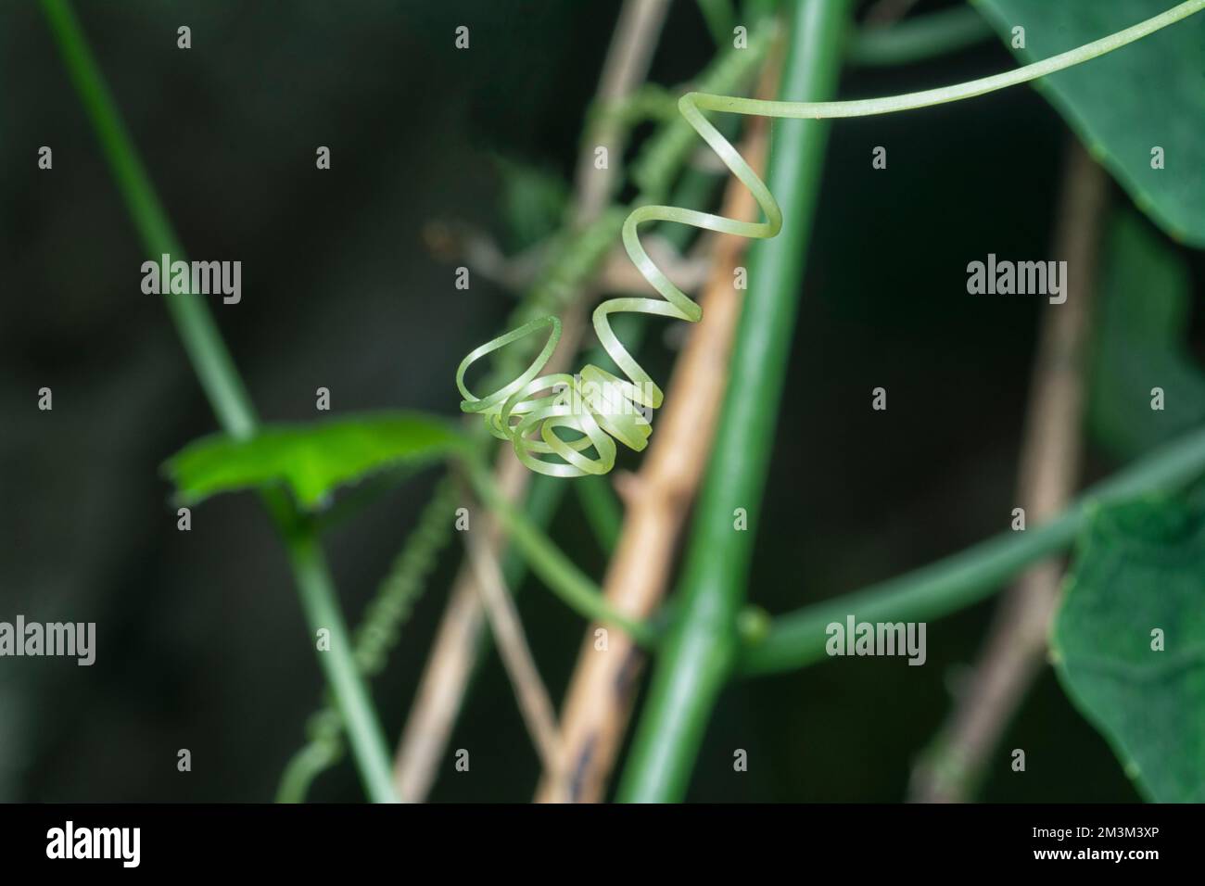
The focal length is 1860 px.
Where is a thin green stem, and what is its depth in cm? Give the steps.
Location: (552, 560)
Edges: (465, 465), (649, 644)
Size in pixels = √((649 - 465)² + (644 - 465)²) = 257 px
Actual size ≈ 1.7 cm
Distance from the camera = focal length · actual size / size in pixels = 1860 · 1.7 / 257 = 12.3 cm
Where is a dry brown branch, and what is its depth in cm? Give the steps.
Location: (652, 516)
Edges: (575, 801), (767, 92)
Size in pixels = √((767 - 575)² + (801 - 92)²) = 735 px
Actual size ≈ 5.0 cm
Distance from the camera = focal length · actual size / size in pixels = 1860 · 5.0 / 735 = 12.7 cm
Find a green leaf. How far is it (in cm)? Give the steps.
Location: (311, 456)
Edges: (169, 475), (458, 434)
Size in pixels = √((458 - 169)² + (475 - 434)²) = 292 px
Actual size ≈ 1.9 cm
Distance from the camera = focal length · actual size / size in pixels = 1860 · 1.9 / 292 = 12.1 cm
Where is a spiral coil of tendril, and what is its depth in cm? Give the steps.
Location: (597, 386)
Edges: (528, 465), (742, 100)
Size in pixels = √((742 - 528)² + (465 - 100)²) = 423 px
Actual size ≈ 2.3 cm
Distance from the camera = focal length · actual size / size in pixels = 1860 · 2.3 / 423 = 10.1 cm
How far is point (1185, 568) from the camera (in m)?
0.123
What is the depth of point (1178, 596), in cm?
12.2
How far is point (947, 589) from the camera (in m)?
0.120
